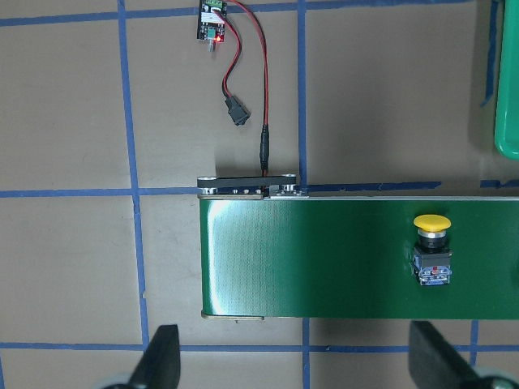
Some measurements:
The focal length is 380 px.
Q: Exercise: find the lateral displacement from the fingertips to the yellow button. I need it in mm.
A: right 181
Q: Forward distance along the approach axis, fingertips to the yellow button? I need it in mm. Leave out the unit.
A: 275
